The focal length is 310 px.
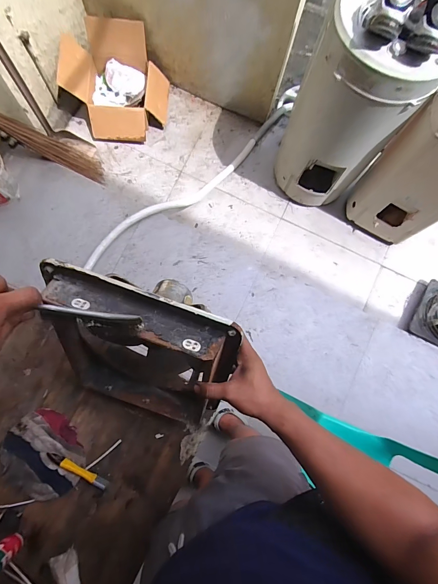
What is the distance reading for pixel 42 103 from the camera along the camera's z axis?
5.480ft

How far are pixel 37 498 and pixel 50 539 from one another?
0.099 metres

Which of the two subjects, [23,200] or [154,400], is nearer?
[154,400]

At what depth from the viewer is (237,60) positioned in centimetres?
164.3

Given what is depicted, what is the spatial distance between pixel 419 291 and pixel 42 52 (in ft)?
7.338

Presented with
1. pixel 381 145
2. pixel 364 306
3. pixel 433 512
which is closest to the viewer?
pixel 433 512

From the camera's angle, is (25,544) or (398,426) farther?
(398,426)

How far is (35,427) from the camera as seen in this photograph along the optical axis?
0.637m

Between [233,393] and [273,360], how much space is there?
1.076 meters

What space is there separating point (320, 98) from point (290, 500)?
1353 millimetres

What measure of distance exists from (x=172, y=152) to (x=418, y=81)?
1182 mm

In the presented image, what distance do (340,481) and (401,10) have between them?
1.225 m

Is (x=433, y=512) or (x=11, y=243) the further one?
(x=11, y=243)

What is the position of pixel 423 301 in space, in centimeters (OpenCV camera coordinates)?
(110.5, 6.8, 171.4)

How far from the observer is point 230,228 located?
176.2 centimetres

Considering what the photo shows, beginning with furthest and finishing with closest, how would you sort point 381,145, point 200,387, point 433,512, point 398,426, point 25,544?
1. point 381,145
2. point 398,426
3. point 25,544
4. point 200,387
5. point 433,512

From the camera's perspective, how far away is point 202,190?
1776mm

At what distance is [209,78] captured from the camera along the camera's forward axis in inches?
71.49

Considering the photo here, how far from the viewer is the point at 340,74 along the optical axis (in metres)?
1.128

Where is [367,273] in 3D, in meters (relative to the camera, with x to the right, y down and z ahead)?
(0.837, -0.086, 1.797)

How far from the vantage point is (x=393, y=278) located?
1784mm

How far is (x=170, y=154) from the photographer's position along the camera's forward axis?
1.849 m

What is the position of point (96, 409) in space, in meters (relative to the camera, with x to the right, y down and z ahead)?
(-0.277, 0.270, 0.658)
